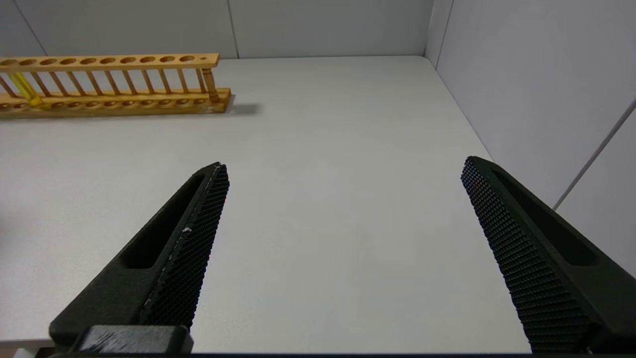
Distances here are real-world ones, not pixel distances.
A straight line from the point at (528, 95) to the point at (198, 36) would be 61.1 cm long.
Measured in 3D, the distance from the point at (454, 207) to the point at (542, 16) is 21.9 cm.
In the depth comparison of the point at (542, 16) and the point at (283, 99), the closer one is the point at (542, 16).
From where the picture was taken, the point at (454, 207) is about 34.1 cm away.
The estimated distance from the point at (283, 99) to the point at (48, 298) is 40.5 cm.
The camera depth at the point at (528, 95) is 35.4 cm.
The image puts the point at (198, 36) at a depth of 66.6 cm.
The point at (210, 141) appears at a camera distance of 44.7 cm.
